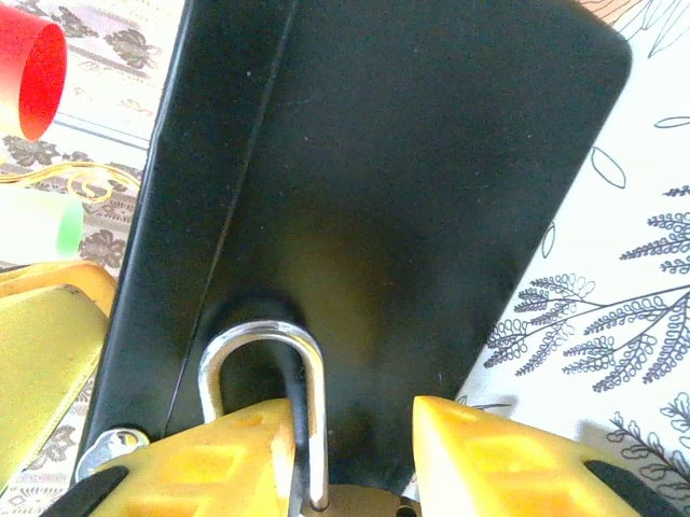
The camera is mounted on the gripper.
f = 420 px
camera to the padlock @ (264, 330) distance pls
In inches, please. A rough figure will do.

3 in

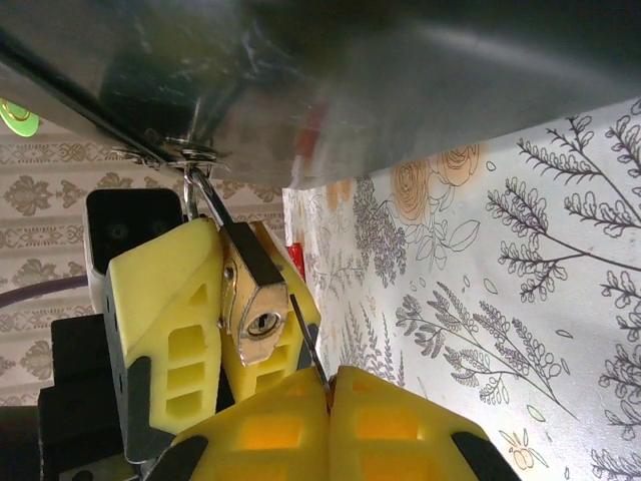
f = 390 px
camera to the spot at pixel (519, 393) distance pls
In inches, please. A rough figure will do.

4 in

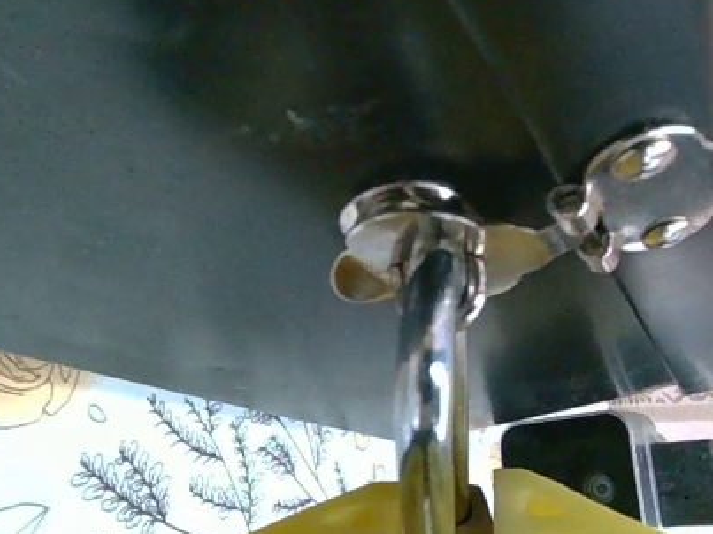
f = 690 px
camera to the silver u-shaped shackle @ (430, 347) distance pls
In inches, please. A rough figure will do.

3 in

